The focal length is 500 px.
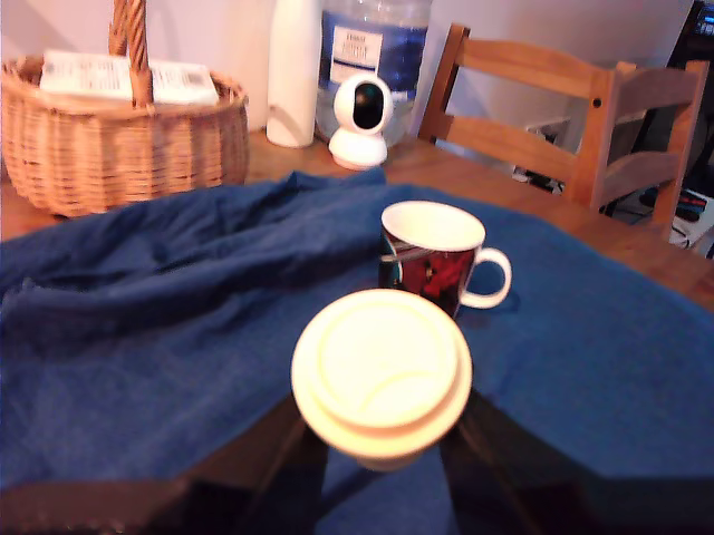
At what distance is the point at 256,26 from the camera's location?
686mm

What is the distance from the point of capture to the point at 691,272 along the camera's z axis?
0.558 metres

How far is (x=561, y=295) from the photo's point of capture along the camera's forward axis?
44.9 cm

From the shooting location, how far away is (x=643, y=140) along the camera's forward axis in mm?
1087

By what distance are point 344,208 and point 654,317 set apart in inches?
10.89

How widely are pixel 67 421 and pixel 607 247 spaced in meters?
0.550

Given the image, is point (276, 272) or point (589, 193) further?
point (589, 193)

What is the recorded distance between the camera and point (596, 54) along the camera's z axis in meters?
1.382

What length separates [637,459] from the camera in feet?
1.011

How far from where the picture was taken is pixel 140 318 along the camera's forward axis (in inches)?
13.14

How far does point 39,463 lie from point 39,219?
0.926 feet

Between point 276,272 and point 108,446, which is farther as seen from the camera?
point 276,272

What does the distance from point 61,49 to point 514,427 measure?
0.622 m

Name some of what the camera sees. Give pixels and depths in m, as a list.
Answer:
- cream capsule (380, 375): 0.095 m
- counter (625, 240): 0.608 m

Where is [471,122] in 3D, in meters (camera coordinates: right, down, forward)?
(0.204, -0.277, 0.930)

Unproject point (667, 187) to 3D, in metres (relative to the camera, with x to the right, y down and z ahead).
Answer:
(0.553, -0.152, 0.912)

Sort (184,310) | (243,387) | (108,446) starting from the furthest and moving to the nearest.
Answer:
(184,310), (243,387), (108,446)

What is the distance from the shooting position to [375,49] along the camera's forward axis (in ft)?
2.217
